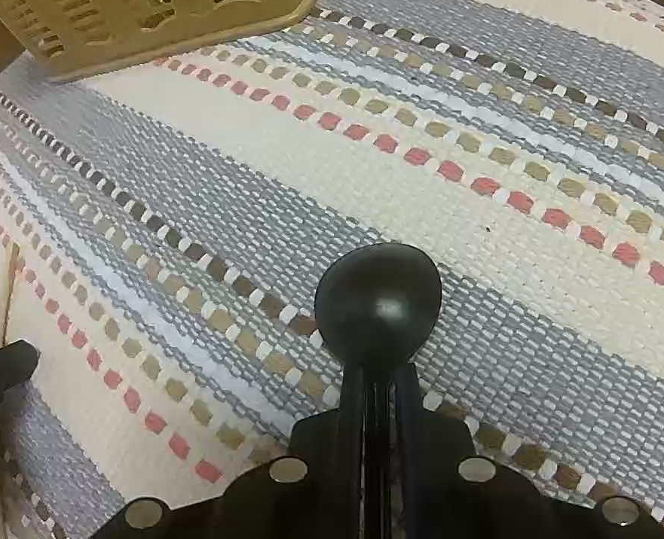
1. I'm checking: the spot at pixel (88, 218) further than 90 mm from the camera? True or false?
true
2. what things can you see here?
a black spoon, a striped woven cloth, part of a tan basket and black gripper fingers
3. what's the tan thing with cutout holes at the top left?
a plastic basket
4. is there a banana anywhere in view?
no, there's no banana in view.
